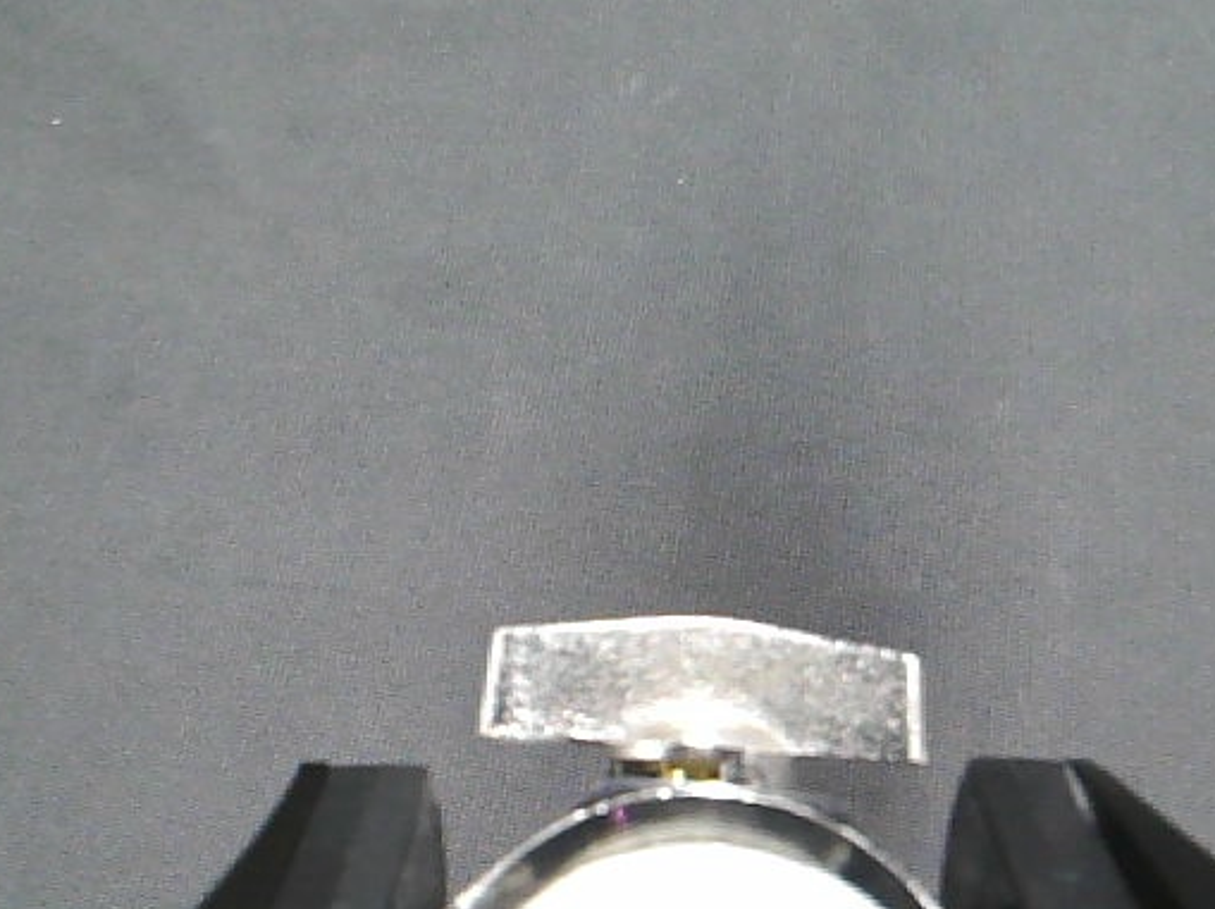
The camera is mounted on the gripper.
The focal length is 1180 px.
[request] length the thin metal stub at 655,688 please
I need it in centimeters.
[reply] ~5.1 centimeters
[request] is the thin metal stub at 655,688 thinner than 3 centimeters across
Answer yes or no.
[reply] yes
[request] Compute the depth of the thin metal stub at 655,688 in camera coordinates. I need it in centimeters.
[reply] ~13.0 centimeters
